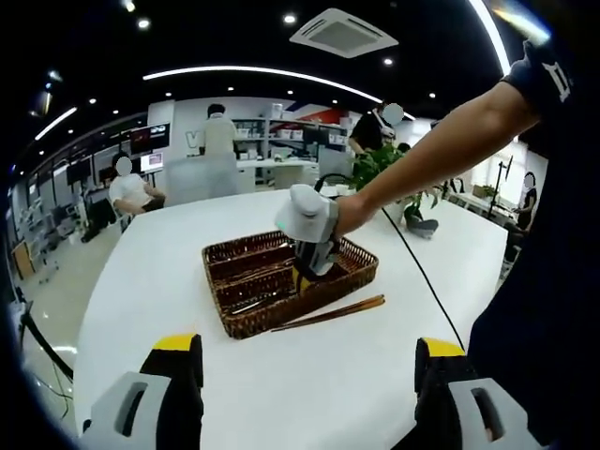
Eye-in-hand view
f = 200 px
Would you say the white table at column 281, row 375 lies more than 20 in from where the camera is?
Nope.
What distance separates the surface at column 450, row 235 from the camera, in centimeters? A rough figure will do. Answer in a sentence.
From where the picture was taken, the surface at column 450, row 235 is about 72 cm away.
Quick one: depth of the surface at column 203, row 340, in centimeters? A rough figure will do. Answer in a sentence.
Along the camera's viewing axis, the surface at column 203, row 340 is 26 cm out.
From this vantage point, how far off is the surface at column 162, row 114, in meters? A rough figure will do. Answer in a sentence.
From where the picture was taken, the surface at column 162, row 114 is about 2.59 m away.
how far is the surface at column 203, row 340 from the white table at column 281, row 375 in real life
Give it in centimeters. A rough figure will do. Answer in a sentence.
Measured point to point, the white table at column 281, row 375 and the surface at column 203, row 340 are 14 cm apart.
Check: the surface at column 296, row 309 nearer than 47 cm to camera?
Yep.
